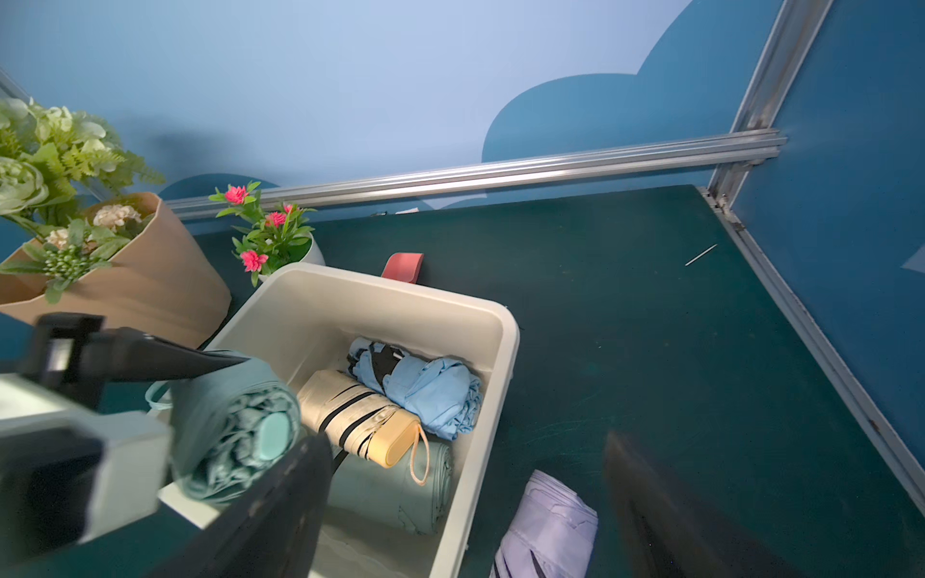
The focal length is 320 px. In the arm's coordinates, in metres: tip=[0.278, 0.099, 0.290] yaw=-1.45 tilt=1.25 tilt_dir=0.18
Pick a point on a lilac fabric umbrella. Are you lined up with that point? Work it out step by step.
Lilac fabric umbrella: pixel (547, 543)
Where the gripper would land if lowered straight down: (519, 566)
Gap right in the image ≈ 0.025 m
Gap up in the image ≈ 0.013 m
Image right, in the arm's axes = (cos(yaw), sin(yaw)) = (cos(-1.45), sin(-1.45)) = (0.121, -0.993)
Image up, in the arm's axes = (-sin(yaw), cos(yaw)) = (0.993, 0.121)
Move = gap right × image right + gap up × image up = 0.025 × (0.121, -0.993) + 0.013 × (0.993, 0.121) = (0.016, -0.023) m
New position = tip + move = (0.278, 0.099) + (0.016, -0.023) = (0.294, 0.076) m
Distance to move = √(0.016² + (-0.023)²) = 0.028 m
Lined up (within 0.02 m)? 0.028 ≥ 0.02, so no
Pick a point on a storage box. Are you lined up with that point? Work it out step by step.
Storage box: pixel (316, 306)
Where the gripper would land if lowered straight down: (519, 566)
Gap right in the image ≈ -0.223 m
Gap up in the image ≈ 0.229 m
Image right, in the arm's axes = (cos(yaw), sin(yaw)) = (cos(-1.45), sin(-1.45)) = (0.121, -0.993)
Image up, in the arm's axes = (-sin(yaw), cos(yaw)) = (0.993, 0.121)
Move = gap right × image right + gap up × image up = -0.223 × (0.121, -0.993) + 0.229 × (0.993, 0.121) = (0.200, 0.249) m
New position = tip + move = (0.278, 0.099) + (0.200, 0.249) = (0.478, 0.348) m
Distance to move = √(0.200² + 0.249²) = 0.319 m
Lined up (within 0.02 m)? 0.319 ≥ 0.02, so no
